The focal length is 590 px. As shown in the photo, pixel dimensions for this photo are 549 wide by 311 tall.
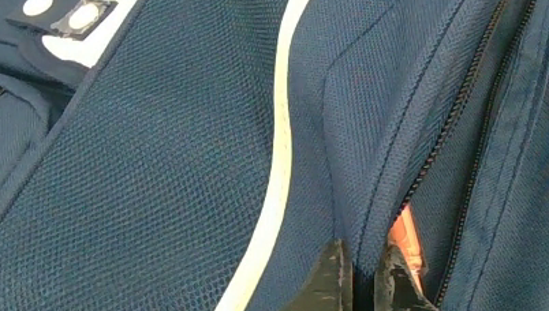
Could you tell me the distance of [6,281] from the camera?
190 millimetres

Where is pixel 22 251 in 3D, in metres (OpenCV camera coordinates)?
(-0.077, 0.030, 0.194)

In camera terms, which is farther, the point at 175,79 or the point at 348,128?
the point at 175,79

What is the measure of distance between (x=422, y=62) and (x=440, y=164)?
5.2 centimetres

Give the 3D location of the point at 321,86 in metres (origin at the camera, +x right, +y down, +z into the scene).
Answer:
(0.014, -0.019, 0.168)

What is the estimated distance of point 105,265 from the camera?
0.19 meters

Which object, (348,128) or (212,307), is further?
(212,307)

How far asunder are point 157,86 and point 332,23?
7.3cm

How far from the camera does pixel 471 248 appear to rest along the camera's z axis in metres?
0.18

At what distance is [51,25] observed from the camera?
0.29 m

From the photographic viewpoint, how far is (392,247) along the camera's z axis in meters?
0.13

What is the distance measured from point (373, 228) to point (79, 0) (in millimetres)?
213

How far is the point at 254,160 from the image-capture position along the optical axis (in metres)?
0.20

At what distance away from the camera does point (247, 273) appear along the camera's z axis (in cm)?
17.4

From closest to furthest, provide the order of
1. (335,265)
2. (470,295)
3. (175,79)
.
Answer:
(335,265), (470,295), (175,79)

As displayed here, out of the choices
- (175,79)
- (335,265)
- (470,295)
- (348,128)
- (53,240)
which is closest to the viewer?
(335,265)

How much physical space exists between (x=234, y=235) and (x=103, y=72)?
0.278 ft

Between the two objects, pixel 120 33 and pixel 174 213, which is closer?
pixel 174 213

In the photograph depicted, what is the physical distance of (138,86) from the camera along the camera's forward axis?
221 mm

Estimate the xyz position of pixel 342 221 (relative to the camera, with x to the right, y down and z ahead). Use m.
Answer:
(0.017, 0.016, 0.143)

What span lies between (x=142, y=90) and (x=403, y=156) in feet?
0.38

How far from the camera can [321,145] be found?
6.60 inches

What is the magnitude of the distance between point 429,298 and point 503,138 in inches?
2.41
